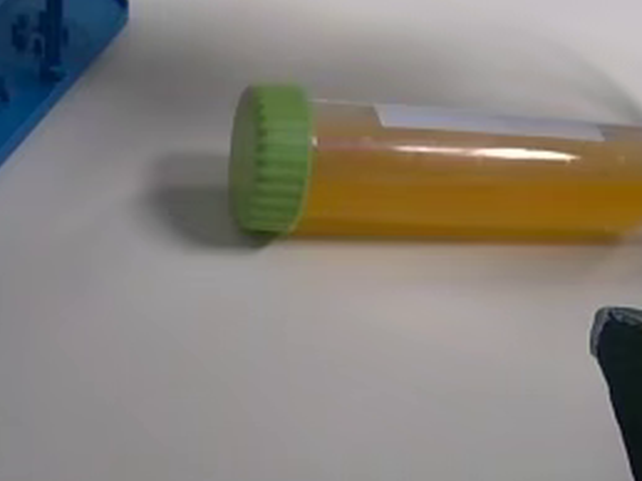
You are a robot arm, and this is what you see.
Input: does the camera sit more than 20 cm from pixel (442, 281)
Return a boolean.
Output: True
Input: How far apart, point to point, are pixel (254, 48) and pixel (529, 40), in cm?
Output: Close to 9.1 cm.
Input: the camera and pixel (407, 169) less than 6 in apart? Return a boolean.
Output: False
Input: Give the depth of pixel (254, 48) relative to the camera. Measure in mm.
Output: About 295 mm.
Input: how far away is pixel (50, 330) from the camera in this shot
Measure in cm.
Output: Approximately 20.1 cm.
